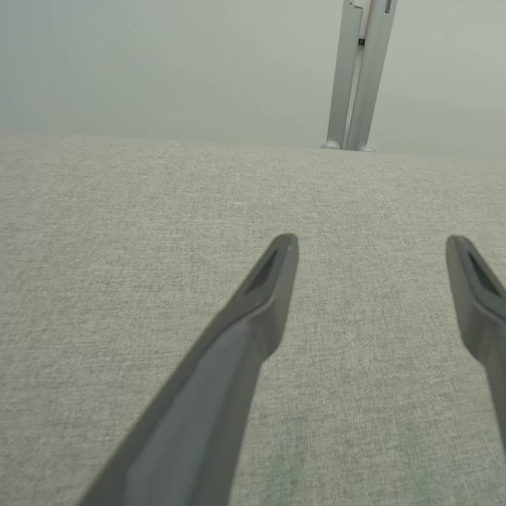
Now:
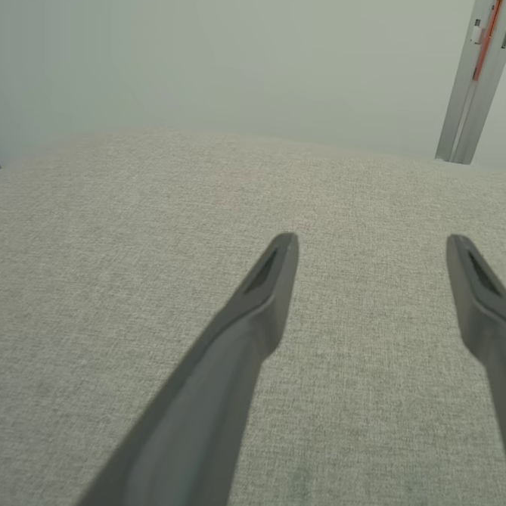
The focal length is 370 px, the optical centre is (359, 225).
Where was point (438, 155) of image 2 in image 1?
[329, 138]
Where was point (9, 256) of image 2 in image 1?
out of view
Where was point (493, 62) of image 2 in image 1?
[378, 29]
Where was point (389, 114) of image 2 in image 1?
[268, 93]
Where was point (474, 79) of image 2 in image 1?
[360, 50]
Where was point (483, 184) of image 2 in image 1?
[372, 176]
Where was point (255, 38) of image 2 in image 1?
[77, 4]
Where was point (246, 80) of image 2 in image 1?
[76, 59]
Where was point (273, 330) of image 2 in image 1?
on the gripper
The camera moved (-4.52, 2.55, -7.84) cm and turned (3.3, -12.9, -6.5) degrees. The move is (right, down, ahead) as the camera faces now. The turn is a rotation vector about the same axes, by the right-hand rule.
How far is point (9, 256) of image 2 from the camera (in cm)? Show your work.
In image 1: out of view, so can't triangulate
Estimated depth: about 23.5 cm
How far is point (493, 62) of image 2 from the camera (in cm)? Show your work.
In image 1: (378, 29)
Lens distortion: small
Without the rotation = (378, 29) rotated by (-3.3, 12.9, 6.5) degrees = (484, 56)
Disparity in x = 484 - 493 = -9 px, too small to triangulate
Estimated depth: about 64.9 cm
